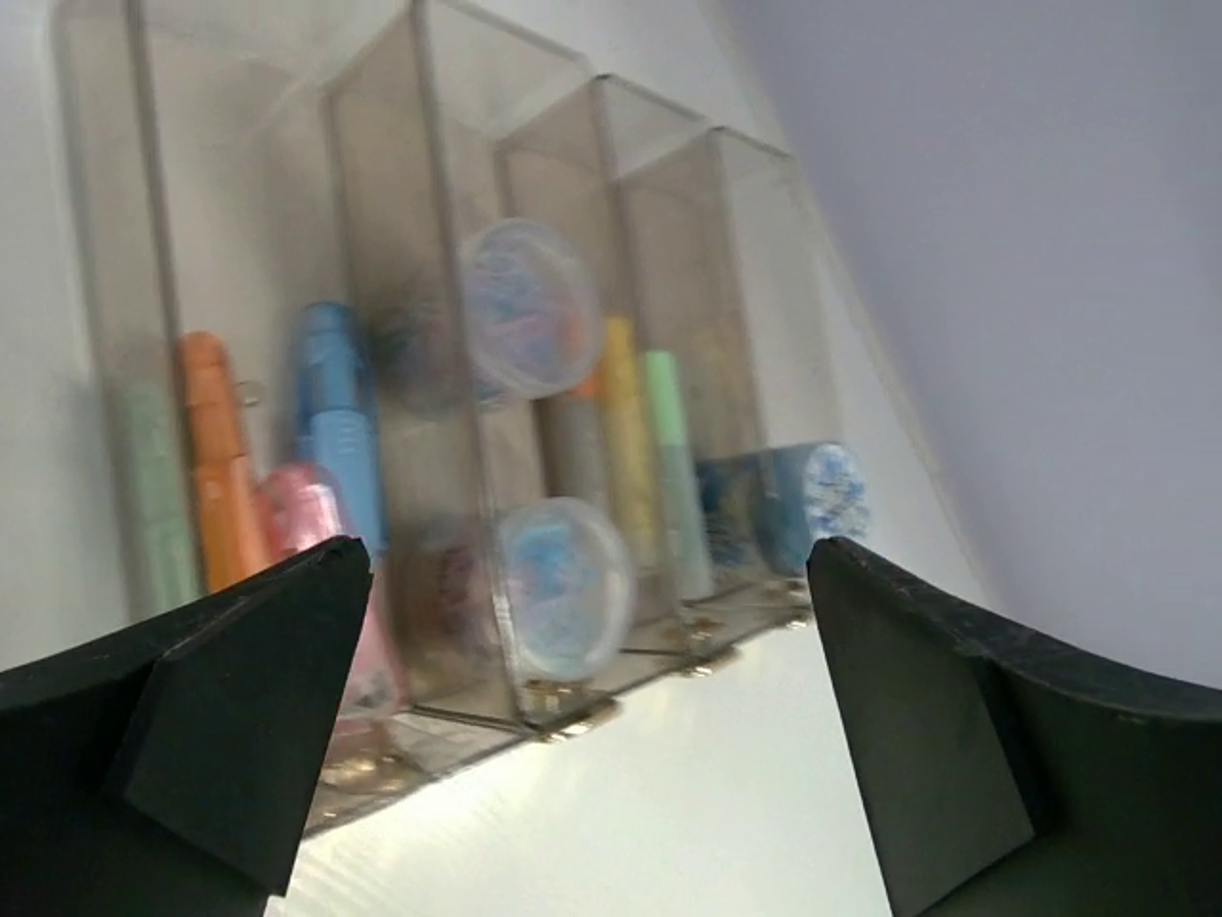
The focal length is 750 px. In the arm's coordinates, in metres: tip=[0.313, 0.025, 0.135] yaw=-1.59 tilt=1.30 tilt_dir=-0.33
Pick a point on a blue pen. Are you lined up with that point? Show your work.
Blue pen: at (337, 430)
Going straight down, the gripper lands at: (306, 596)
Offset right in the image ≈ -0.004 m
Offset up in the image ≈ 0.048 m
Image right, in the arm's axes = (cos(yaw), sin(yaw)) = (cos(-1.59), sin(-1.59)) = (-0.019, -1.000)
Image up, in the arm's axes = (-sin(yaw), cos(yaw)) = (1.000, -0.019)
Move = offset right · image right + offset up · image up = -0.004 · (-0.019, -1.000) + 0.048 · (1.000, -0.019) = (0.048, 0.003) m
New position = tip + move = (0.313, 0.025) + (0.048, 0.003) = (0.361, 0.028) m
Distance to move = √(0.048² + 0.003²) = 0.048 m
Lined up (within 0.02 m)? 0.048 ≥ 0.02, so no
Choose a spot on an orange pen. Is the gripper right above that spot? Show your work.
Orange pen: at (226, 505)
Going straight down, the gripper lands at: (306, 596)
Offset right in the image ≈ -0.032 m
Offset up in the image ≈ 0.020 m
Image right, in the arm's axes = (cos(yaw), sin(yaw)) = (cos(-1.59), sin(-1.59)) = (-0.019, -1.000)
Image up, in the arm's axes = (-sin(yaw), cos(yaw)) = (1.000, -0.019)
Move = offset right · image right + offset up · image up = -0.032 · (-0.019, -1.000) + 0.020 · (1.000, -0.019) = (0.021, 0.032) m
New position = tip + move = (0.313, 0.025) + (0.021, 0.032) = (0.334, 0.057) m
Distance to move = √(0.021² + 0.032²) = 0.038 m
Lined up (within 0.02 m)? 0.038 ≥ 0.02, so no
